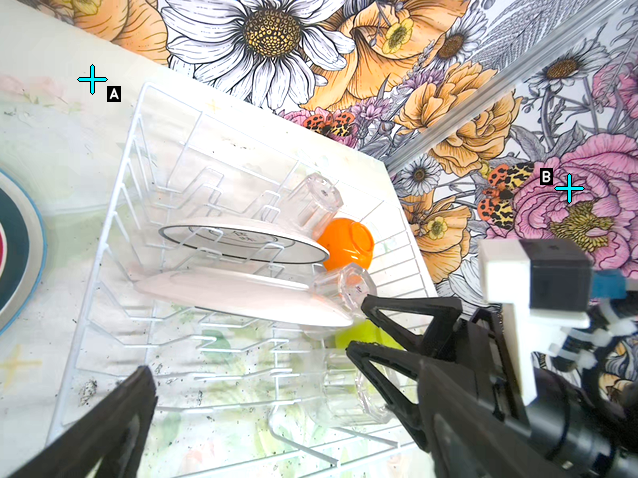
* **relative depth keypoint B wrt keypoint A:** 32.2 centimetres
